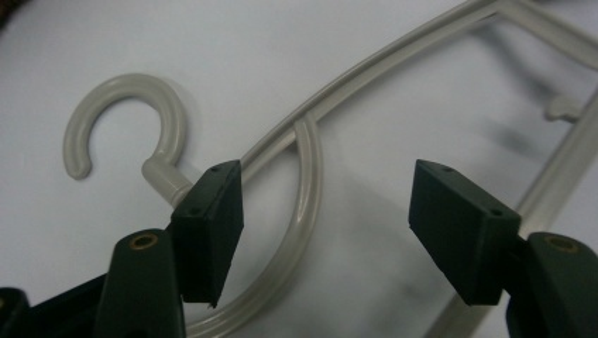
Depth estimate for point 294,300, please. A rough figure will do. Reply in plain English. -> About 129 mm from the camera.
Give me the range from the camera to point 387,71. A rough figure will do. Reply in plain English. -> The camera is 147 mm from point 387,71.
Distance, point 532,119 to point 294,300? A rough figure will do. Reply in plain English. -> Just about 132 mm.
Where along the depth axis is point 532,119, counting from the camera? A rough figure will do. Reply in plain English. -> Estimated at 136 mm.
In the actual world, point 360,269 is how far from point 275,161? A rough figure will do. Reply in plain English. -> Roughly 60 mm.
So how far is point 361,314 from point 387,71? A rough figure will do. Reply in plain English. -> Estimated: 110 mm.
